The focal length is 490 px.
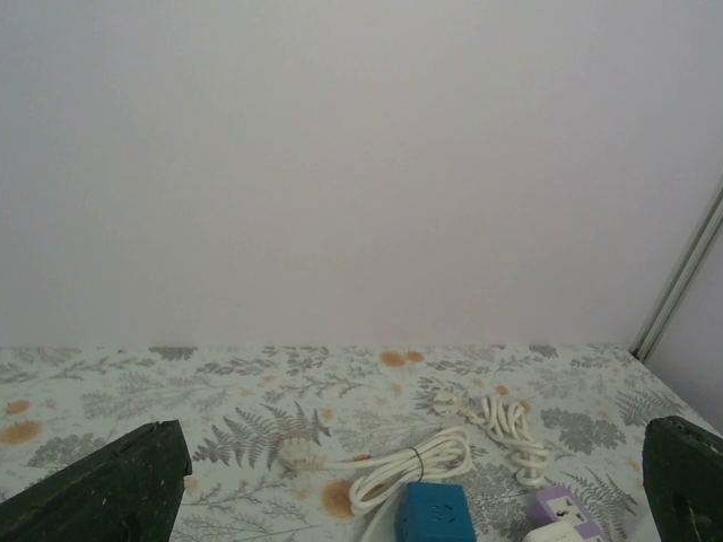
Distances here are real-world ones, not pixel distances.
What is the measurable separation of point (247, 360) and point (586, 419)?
50.3cm

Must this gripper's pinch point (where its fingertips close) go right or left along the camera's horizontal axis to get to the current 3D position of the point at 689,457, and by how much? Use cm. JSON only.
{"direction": "right", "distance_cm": 4.3}

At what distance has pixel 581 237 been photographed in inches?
30.27

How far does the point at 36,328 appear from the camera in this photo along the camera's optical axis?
0.619 m

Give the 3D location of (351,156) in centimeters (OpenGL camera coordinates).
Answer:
(-1.1, 14.2, -60.7)

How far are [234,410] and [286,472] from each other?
0.109 meters

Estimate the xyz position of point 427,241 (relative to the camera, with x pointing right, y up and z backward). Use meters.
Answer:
(0.096, 0.043, -0.697)

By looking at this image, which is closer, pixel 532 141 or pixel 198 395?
pixel 198 395

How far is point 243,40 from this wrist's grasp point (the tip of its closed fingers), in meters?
0.519

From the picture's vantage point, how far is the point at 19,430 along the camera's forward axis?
0.520 m

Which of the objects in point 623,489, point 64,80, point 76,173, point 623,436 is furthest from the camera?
point 623,436

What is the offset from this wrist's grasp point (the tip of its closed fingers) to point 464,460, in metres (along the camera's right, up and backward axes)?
(0.111, -0.186, -0.466)

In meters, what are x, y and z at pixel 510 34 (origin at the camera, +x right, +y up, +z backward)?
(0.181, 0.287, -0.577)

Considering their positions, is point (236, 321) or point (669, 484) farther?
point (236, 321)

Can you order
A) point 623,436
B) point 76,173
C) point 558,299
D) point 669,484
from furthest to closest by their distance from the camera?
point 558,299 > point 623,436 > point 76,173 > point 669,484

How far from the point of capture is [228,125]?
55.5cm

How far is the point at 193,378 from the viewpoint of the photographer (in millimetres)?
633

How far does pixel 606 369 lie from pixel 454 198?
0.445 meters

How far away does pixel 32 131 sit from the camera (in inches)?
20.21

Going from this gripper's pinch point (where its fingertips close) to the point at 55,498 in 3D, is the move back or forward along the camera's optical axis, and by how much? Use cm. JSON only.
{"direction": "back", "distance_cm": 2.7}

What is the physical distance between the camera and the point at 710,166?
765 mm

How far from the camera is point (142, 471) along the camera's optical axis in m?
0.085

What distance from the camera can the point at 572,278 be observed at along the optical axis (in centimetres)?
81.1

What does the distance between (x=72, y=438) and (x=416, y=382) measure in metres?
0.421

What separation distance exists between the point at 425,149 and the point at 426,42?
127 millimetres

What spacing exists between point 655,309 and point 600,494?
468mm

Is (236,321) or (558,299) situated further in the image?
(558,299)
